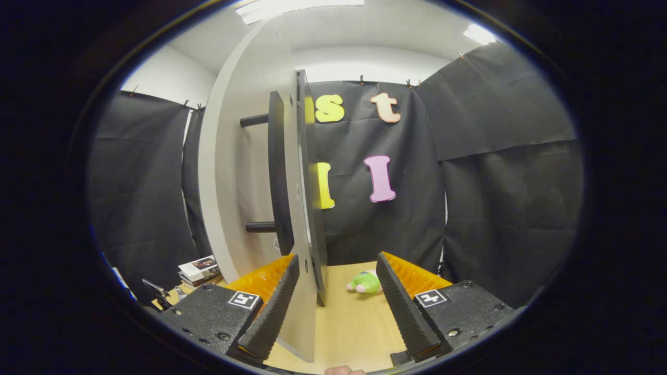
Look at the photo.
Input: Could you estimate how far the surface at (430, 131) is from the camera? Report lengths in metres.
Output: 0.861 m
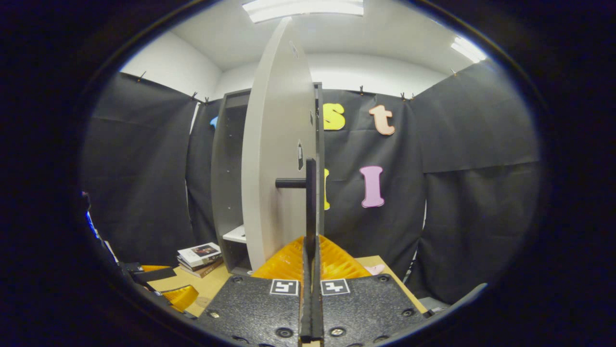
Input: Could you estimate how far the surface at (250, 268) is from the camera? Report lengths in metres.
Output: 0.507 m
